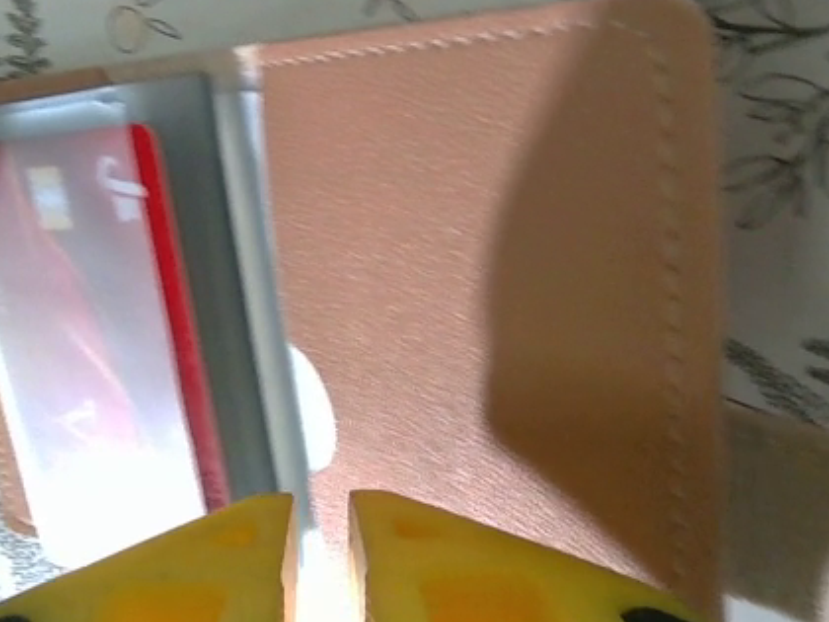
State the gripper-frame displacement from the fingertips to the red credit card at (x=74, y=265). (in cm) Positive means left and down and forward.
+4.2, -1.1, +4.9
